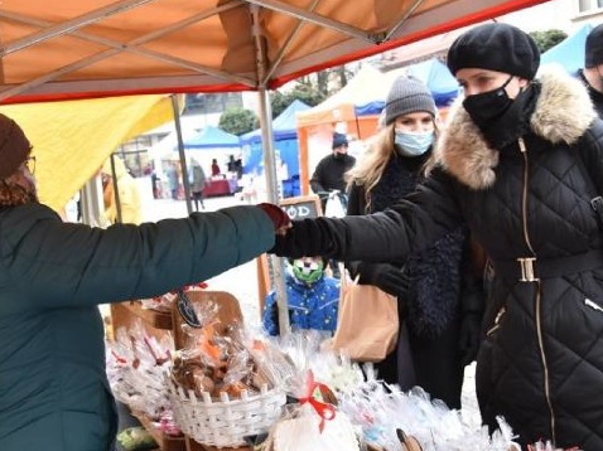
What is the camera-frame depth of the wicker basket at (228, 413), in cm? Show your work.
Edge pixels: (171, 403), (286, 402)
Physical span across the view ~ 30.9 cm
Span in the image = sqrt((286 - 171)**2 + (403 - 402)**2) = 115 px
Focal length ~ 790 px
Distance = focal length * physical span / span in the image = 790 * 30.9 / 115 = 212.3 cm
